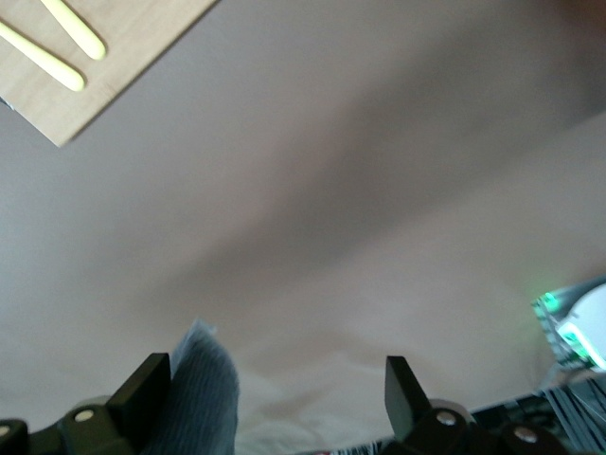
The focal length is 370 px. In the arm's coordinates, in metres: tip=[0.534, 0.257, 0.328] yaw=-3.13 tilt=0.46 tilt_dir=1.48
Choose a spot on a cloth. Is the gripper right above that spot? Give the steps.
Cloth: at (204, 403)
Where the gripper would land: (306, 129)
Error right in the picture ≈ -0.028 m
Error up in the picture ≈ 0.004 m
Picture right, in the arm's axes = (cos(yaw), sin(yaw)) = (cos(-3.13), sin(-3.13)) = (-1.000, -0.012)
Picture up, in the arm's axes = (-sin(yaw), cos(yaw)) = (0.012, -1.000)
Move = error right × picture right + error up × picture up = -0.028 × (-1.000, -0.012) + 0.004 × (0.012, -1.000) = (0.028, -0.004) m
Goal = tip + move = (0.534, 0.257) + (0.028, -0.004) = (0.562, 0.253) m
Length of the move = √(0.028² + (-0.004)²) = 0.028 m
Lined up (within 0.02 m)? 0.028 ≥ 0.02, so no
